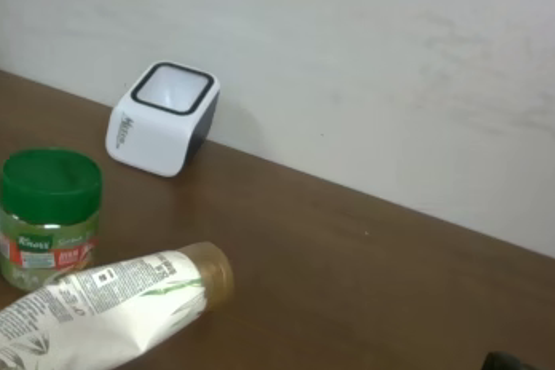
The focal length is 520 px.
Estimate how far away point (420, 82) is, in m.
0.56
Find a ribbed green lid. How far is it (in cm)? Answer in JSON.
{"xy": [48, 176], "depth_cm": 33.6}
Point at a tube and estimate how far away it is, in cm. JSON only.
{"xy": [106, 311], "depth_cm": 30.4}
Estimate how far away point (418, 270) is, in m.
0.49
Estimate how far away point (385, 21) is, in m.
0.55
